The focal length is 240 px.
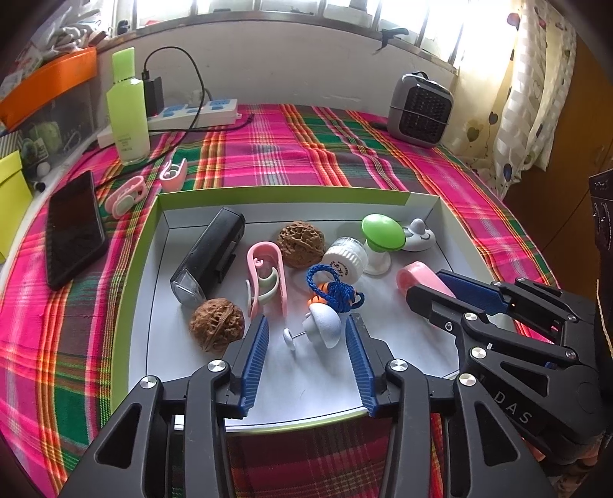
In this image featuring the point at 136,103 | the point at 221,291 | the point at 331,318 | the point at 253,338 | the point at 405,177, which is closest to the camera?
the point at 253,338

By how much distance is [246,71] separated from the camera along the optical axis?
382 mm

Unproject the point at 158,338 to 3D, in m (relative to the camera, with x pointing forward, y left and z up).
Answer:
(0.115, 0.088, -0.046)

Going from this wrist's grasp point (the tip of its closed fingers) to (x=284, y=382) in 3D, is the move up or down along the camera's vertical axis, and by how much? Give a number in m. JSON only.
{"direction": "down", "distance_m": 0.031}

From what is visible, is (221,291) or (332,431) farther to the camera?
(221,291)

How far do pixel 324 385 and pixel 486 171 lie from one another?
769mm

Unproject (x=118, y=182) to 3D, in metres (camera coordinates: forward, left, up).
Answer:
(0.200, 0.220, 0.091)

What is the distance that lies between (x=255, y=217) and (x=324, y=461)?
6.69 inches

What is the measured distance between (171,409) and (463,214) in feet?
1.091

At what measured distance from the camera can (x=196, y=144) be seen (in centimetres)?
25.6

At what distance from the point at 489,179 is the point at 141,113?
2.706 feet

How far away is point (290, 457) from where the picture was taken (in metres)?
0.091

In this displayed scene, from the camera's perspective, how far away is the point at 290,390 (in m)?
0.112

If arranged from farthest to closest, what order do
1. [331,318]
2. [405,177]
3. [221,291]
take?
[405,177] > [221,291] > [331,318]

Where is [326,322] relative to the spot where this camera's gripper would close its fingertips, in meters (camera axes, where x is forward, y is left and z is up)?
(-0.015, -0.010, 0.004)

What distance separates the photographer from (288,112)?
37.2 centimetres

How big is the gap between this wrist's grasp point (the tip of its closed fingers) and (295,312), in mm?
13

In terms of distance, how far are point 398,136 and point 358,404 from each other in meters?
0.420

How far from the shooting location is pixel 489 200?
0.994ft

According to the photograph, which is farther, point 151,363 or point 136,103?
point 136,103

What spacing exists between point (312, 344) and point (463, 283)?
0.107m

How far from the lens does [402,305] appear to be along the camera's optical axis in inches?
6.11

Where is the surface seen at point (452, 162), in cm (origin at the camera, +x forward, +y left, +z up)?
(37.1, -28.7, 19.3)

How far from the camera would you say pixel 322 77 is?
431 millimetres

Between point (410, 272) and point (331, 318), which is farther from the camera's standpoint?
point (410, 272)

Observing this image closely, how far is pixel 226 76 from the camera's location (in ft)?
1.244

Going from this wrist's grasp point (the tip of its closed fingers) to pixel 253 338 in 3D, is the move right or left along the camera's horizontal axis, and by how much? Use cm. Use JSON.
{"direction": "left", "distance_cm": 2.3}
